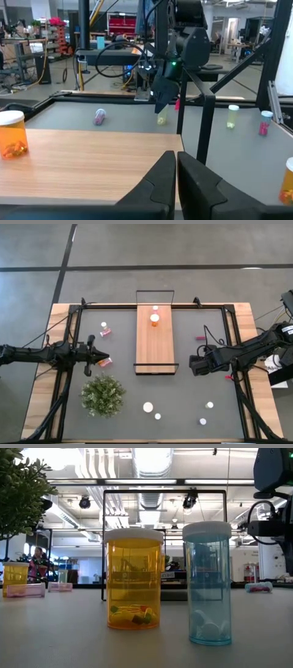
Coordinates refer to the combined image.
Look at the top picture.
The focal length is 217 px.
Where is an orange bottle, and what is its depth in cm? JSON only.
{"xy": [10, 134], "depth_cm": 33.7}
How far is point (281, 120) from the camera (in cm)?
63.4
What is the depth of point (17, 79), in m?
3.285
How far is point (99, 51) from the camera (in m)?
0.975
